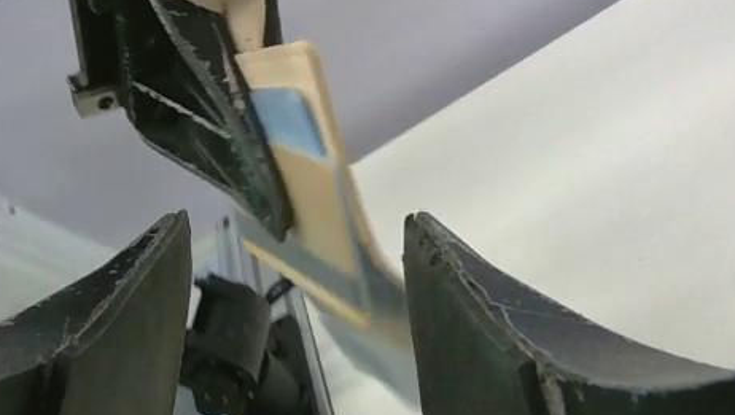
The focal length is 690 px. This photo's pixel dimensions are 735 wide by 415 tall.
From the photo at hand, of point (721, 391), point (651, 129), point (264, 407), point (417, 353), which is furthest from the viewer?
point (651, 129)

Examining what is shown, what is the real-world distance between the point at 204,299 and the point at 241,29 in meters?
0.349

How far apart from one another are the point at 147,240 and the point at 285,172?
9.2 cm

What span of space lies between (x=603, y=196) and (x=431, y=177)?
0.183 m

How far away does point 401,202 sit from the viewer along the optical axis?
0.728 meters

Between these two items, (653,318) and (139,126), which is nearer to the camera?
(139,126)

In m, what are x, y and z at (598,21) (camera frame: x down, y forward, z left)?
(-0.207, 0.770, -0.254)

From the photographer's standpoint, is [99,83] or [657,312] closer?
[99,83]

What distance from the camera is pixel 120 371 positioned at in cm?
9.0

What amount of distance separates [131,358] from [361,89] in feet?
2.397

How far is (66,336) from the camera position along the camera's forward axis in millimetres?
80

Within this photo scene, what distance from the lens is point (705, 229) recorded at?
0.542 meters

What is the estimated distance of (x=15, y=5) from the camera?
654mm

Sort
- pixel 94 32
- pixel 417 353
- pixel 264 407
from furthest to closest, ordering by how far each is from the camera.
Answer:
pixel 264 407 > pixel 94 32 > pixel 417 353

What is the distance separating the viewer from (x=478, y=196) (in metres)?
0.680

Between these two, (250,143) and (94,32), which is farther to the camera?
(94,32)

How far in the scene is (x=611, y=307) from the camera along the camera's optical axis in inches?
21.10

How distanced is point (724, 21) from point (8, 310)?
0.681 meters

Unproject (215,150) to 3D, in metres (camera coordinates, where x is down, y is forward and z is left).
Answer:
(-0.020, 0.236, 0.053)

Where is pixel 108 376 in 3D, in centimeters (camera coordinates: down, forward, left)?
(2.1, 8.5, 3.2)

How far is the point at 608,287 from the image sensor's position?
55.0 centimetres

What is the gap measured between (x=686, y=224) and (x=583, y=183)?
100 millimetres

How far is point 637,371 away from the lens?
0.227ft
